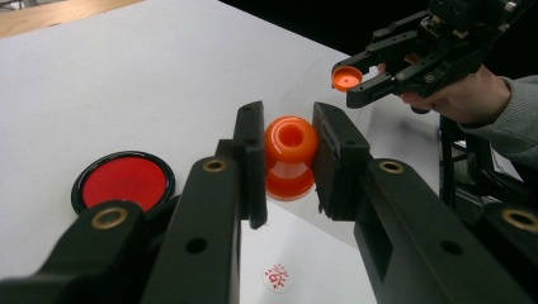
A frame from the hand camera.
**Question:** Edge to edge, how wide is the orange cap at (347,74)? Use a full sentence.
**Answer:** A grasp on the orange cap at (347,74) requires a jaw opening of about 26 millimetres.

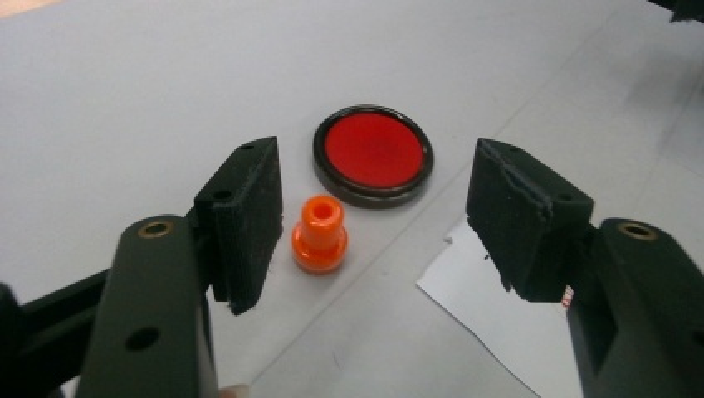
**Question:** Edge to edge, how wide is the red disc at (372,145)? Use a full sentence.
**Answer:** A grasp on the red disc at (372,145) requires a jaw opening of about 55 millimetres.

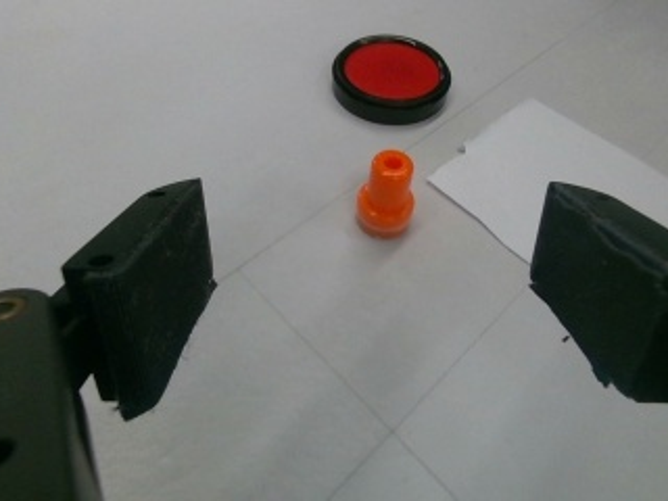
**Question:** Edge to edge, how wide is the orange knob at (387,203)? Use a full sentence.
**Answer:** A grasp on the orange knob at (387,203) requires a jaw opening of about 23 millimetres.

